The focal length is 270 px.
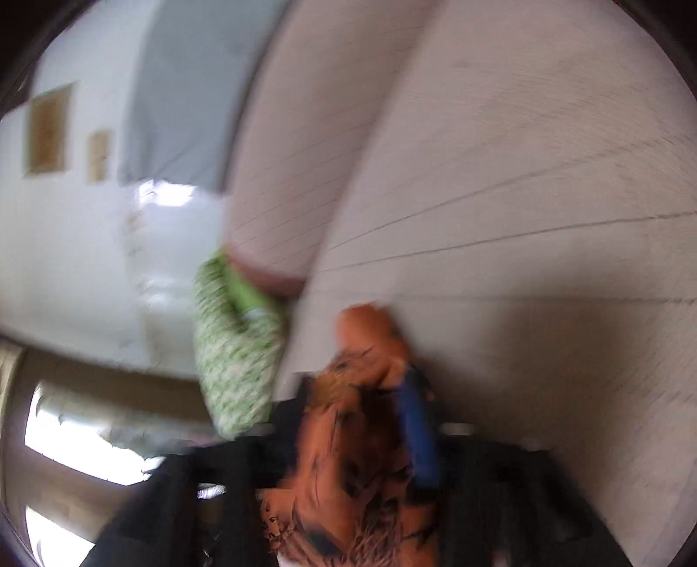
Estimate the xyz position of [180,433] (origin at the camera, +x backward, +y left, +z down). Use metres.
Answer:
(-0.947, 0.800, 0.586)

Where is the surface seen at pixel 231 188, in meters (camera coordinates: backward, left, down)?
(-0.439, 0.233, -0.225)

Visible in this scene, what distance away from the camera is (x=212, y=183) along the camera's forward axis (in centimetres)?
51.4

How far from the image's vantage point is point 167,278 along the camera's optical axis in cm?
82.7

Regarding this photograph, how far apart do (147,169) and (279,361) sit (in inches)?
23.36

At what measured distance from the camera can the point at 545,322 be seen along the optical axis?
0.084 m

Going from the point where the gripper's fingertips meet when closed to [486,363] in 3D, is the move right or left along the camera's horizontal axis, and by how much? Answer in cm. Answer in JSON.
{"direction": "right", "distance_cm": 5.9}

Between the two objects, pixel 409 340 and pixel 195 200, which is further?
pixel 195 200

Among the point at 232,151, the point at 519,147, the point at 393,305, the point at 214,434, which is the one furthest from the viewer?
the point at 214,434

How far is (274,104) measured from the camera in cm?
32.2

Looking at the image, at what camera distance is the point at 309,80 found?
29.1cm

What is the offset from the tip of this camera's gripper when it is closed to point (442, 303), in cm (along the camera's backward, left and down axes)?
(-1.3, -4.8, -3.8)

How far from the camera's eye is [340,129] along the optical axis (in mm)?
344

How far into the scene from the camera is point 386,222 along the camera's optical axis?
8.30 inches

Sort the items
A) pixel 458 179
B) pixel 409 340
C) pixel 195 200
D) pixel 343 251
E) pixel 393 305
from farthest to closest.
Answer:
pixel 195 200 → pixel 343 251 → pixel 393 305 → pixel 409 340 → pixel 458 179

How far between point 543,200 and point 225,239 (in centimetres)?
56.7

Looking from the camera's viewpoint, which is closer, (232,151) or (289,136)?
(289,136)

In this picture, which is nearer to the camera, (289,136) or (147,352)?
(289,136)

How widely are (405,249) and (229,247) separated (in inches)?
17.92

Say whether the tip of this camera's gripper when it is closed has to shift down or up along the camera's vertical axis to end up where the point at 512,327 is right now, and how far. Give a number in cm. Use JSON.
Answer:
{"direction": "up", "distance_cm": 2.8}

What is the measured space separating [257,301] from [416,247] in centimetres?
41.5

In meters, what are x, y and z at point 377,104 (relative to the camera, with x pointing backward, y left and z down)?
(-0.264, -0.029, -0.252)

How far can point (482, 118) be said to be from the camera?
0.115 m

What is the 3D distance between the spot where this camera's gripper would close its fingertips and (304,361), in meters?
0.273

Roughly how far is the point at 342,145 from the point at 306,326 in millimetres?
286

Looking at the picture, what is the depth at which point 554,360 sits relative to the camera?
7.8cm

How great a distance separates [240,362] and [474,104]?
1.798 ft
